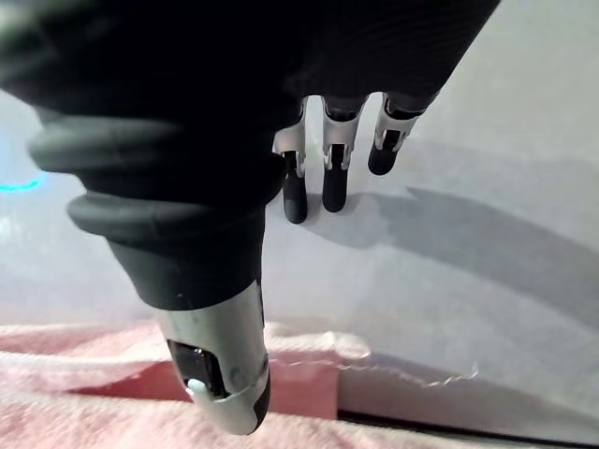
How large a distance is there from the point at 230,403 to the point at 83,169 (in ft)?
0.198

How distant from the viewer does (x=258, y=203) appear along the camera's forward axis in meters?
0.053

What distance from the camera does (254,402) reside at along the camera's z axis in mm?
73

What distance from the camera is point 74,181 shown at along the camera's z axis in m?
0.140

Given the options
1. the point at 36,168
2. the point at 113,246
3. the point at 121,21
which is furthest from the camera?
the point at 36,168

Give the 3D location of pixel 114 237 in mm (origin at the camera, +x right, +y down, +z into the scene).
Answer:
(-31, 0, 49)

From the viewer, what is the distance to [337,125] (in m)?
0.119

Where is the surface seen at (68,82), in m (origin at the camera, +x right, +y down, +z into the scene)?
(-0.029, -0.020, 0.037)

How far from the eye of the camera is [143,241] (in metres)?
0.048

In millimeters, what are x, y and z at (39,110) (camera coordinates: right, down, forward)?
(-37, -18, 41)

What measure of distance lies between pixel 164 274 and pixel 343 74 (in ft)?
0.173

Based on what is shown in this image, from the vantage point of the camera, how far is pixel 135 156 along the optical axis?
0.041 m

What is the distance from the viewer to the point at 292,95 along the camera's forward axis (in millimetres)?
51

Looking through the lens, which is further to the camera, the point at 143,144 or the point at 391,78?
the point at 391,78

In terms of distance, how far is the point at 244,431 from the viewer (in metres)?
0.078

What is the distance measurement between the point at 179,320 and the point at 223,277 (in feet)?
0.045

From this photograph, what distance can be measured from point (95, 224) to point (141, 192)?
1.1cm

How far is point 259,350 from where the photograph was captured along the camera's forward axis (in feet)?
0.229

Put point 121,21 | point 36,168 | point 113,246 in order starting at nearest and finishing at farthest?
point 121,21 < point 113,246 < point 36,168

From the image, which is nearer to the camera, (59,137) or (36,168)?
(59,137)
